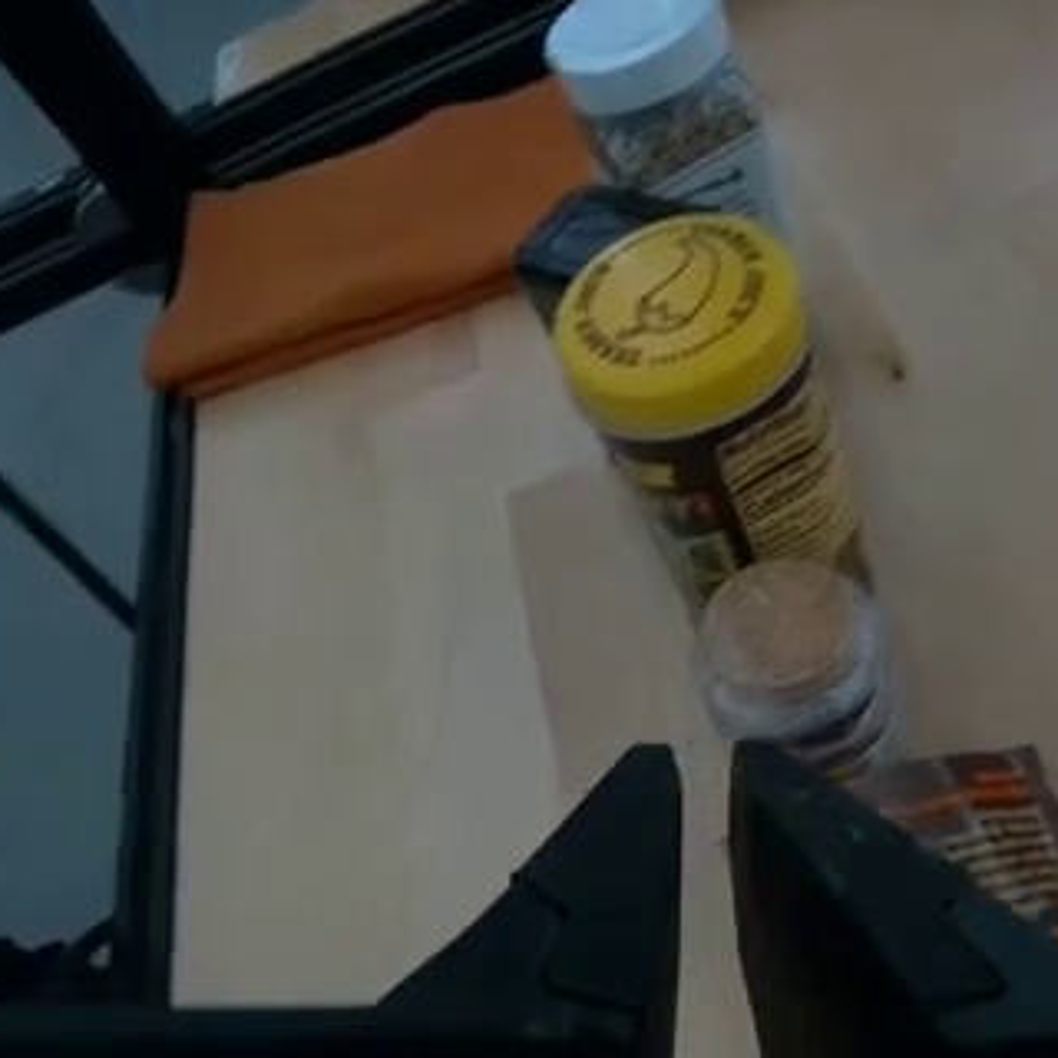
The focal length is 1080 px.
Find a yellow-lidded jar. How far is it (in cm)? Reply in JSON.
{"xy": [679, 328], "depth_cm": 19.8}
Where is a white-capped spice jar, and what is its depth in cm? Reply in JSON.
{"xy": [649, 77], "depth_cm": 25.8}
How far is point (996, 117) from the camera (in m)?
0.363
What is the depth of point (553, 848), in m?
0.079
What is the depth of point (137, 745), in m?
0.340
